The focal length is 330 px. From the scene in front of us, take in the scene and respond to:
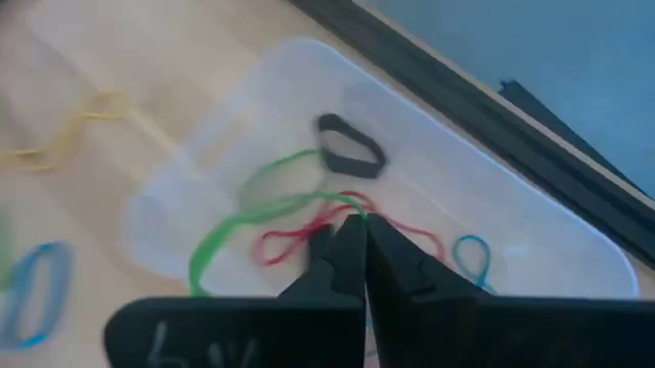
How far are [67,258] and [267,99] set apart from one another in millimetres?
189

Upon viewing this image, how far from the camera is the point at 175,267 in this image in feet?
0.761

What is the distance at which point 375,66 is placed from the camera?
0.820ft

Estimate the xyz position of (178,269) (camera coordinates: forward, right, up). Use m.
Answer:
(0.231, -0.103, -0.060)

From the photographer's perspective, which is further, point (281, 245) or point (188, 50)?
point (188, 50)

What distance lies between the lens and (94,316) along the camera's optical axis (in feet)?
0.755

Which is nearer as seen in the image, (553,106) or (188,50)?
(553,106)

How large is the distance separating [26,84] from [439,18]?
0.348m

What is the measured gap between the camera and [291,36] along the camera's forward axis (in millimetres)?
266

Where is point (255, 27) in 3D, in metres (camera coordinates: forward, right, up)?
(0.272, -0.058, 0.129)

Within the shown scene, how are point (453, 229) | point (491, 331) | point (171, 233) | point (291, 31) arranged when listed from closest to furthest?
1. point (491, 331)
2. point (453, 229)
3. point (171, 233)
4. point (291, 31)

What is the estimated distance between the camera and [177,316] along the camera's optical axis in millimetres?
34

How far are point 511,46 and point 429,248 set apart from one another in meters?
0.160

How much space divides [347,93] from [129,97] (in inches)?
6.98

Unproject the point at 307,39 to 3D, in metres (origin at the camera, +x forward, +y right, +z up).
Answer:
(0.263, -0.014, 0.115)

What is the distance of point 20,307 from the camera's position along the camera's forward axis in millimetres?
237

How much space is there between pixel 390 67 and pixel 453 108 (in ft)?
0.183

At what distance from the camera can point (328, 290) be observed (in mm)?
62

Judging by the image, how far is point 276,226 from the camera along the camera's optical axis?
23.0cm

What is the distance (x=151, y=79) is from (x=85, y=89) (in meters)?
0.059

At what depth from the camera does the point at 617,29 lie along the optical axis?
23.4 centimetres

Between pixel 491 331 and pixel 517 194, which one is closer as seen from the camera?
pixel 491 331

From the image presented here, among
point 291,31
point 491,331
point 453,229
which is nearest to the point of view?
point 491,331
